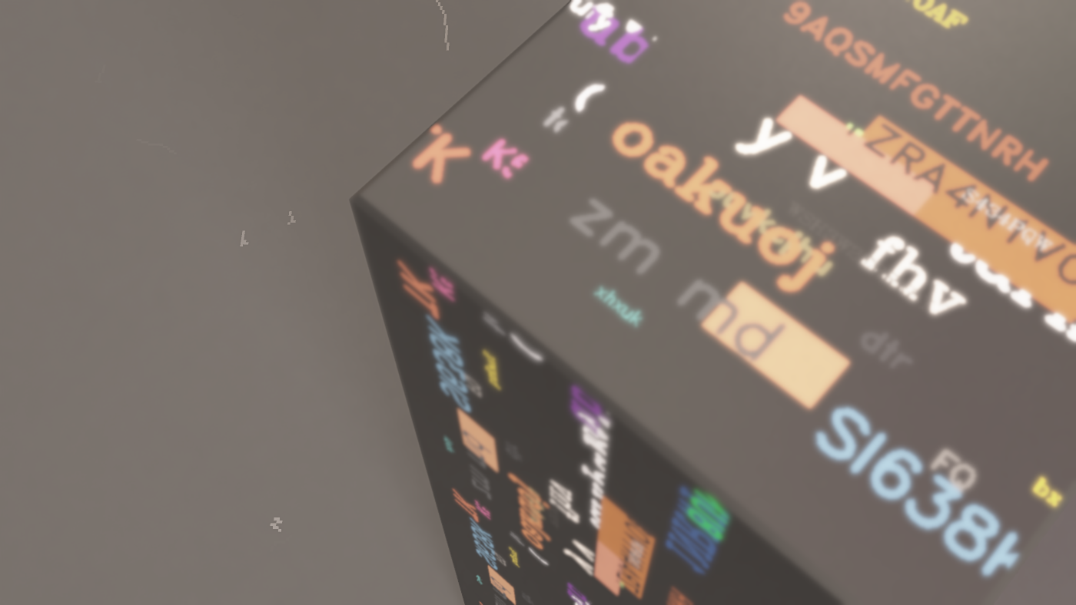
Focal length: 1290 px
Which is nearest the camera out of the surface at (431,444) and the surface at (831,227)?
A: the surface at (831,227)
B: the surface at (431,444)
A
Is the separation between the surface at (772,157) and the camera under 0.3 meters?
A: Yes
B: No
A
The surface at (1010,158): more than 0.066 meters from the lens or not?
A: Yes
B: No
A
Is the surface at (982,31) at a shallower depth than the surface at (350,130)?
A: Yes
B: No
A
